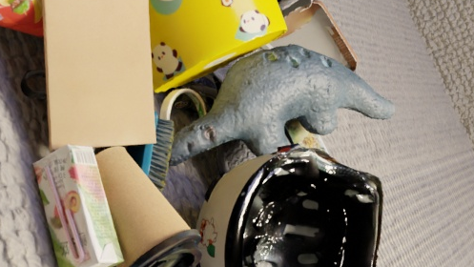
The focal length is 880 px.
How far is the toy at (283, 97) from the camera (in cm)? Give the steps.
Opposite edges: (171, 164), (390, 101)
True size ≈ 29.7 cm
Size in pixels = √((390 - 171)² + (164 - 101)²) = 228 px
Distance = focal length × true size / size in pixels = 880 × 29.7 / 228 = 114.6 cm
